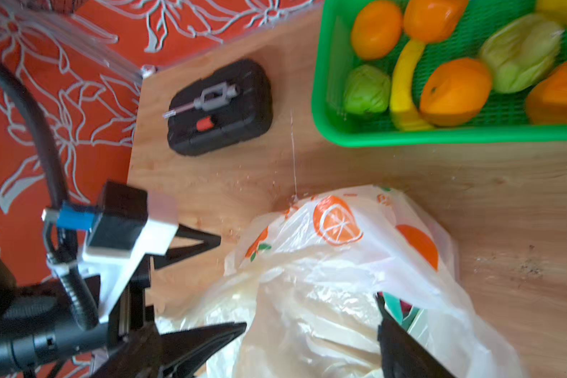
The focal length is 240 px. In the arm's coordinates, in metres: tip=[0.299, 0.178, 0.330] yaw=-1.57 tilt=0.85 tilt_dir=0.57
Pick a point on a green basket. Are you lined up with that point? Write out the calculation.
Green basket: pixel (419, 136)
Where the gripper would land if it went straight down: (357, 285)
Error right in the image ≈ 0.069 m
Error up in the image ≈ 0.148 m
Image right, in the arm's axes = (cos(yaw), sin(yaw)) = (cos(-1.57), sin(-1.57)) = (0.001, -1.000)
Image up, in the arm's axes = (-sin(yaw), cos(yaw)) = (1.000, 0.001)
Move = error right × image right + error up × image up = 0.069 × (0.001, -1.000) + 0.148 × (1.000, 0.001) = (0.148, -0.069) m
Goal = tip + move = (0.299, 0.178) + (0.148, -0.069) = (0.447, 0.109) m
Length of the move = √(0.148² + (-0.069)²) = 0.163 m
Lined up (within 0.02 m)? 0.163 ≥ 0.02, so no
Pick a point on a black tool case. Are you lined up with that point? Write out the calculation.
Black tool case: pixel (220, 106)
Where the gripper would land if it went straight down: (357, 285)
Error right in the image ≈ -0.249 m
Error up in the image ≈ 0.294 m
Image right, in the arm's axes = (cos(yaw), sin(yaw)) = (cos(-1.57), sin(-1.57)) = (0.001, -1.000)
Image up, in the arm's axes = (-sin(yaw), cos(yaw)) = (1.000, 0.001)
Move = error right × image right + error up × image up = -0.249 × (0.001, -1.000) + 0.294 × (1.000, 0.001) = (0.294, 0.249) m
Goal = tip + move = (0.299, 0.178) + (0.294, 0.249) = (0.593, 0.427) m
Length of the move = √(0.294² + 0.249²) = 0.385 m
Lined up (within 0.02 m)? 0.385 ≥ 0.02, so no
